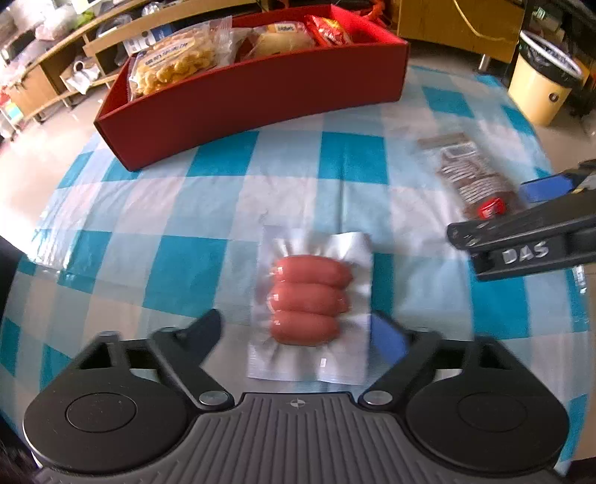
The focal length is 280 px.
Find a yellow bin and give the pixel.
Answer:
[540, 86]

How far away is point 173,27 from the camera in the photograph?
2.173ft

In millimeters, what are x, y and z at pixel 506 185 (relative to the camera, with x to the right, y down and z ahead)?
(168, -53, 173)

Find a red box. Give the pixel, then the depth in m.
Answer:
(261, 93), 0.204 m

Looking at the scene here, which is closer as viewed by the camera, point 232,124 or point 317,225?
point 317,225

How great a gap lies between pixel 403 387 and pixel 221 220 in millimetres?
162

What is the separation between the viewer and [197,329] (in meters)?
0.11

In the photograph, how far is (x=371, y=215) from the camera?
0.19 metres

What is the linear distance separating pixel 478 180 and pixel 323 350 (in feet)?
0.57

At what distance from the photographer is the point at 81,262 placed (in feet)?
0.61

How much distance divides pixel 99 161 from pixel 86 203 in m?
0.06

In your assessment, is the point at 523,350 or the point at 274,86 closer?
the point at 523,350

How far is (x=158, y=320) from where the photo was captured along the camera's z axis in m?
0.16

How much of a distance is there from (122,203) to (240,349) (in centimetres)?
16.7

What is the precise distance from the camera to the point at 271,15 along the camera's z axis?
0.869ft

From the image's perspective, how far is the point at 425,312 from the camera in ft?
0.51

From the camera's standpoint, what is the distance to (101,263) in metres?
0.18

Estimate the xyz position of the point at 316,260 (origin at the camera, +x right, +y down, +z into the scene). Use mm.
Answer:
(10, 5, 151)

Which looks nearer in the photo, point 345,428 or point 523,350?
point 345,428
